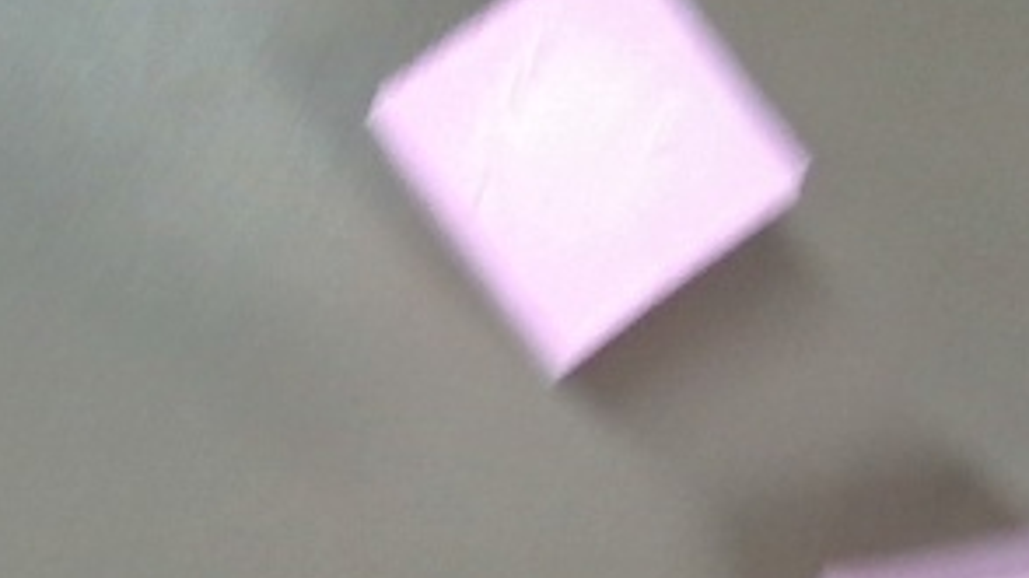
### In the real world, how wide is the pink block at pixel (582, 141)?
0.063 m

